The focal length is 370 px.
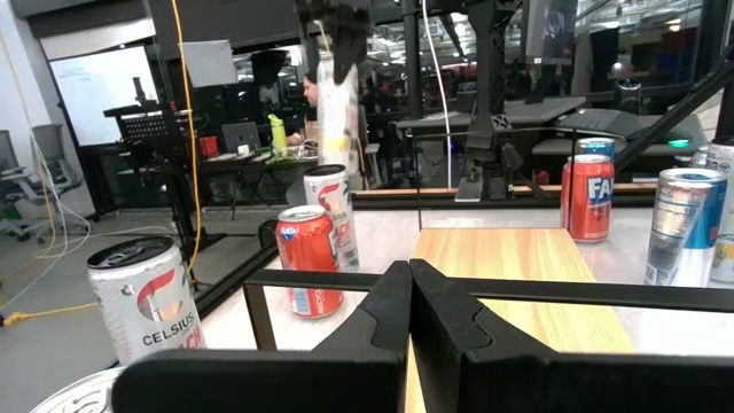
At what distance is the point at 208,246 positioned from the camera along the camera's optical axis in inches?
125.97

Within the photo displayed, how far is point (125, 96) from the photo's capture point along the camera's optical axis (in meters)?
3.835

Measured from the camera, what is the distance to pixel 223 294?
504 mm

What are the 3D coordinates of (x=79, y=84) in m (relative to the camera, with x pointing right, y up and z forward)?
(-3.095, 1.346, 3.904)

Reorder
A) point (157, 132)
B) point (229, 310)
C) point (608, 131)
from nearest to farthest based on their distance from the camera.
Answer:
point (229, 310), point (608, 131), point (157, 132)

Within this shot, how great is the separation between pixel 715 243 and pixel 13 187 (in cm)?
553.8

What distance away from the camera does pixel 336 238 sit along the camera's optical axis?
0.462 meters

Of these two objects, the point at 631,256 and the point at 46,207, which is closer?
the point at 631,256

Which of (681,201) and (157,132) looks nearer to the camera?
(681,201)

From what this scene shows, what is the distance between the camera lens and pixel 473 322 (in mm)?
67

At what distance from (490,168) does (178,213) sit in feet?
8.295

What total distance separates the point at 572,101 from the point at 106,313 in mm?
1515

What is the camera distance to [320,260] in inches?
16.05

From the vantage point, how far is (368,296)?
0.080 m

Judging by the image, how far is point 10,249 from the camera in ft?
12.286

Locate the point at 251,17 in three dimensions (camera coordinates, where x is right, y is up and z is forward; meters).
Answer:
(-1.104, 1.792, 3.422)

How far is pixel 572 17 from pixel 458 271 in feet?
3.699
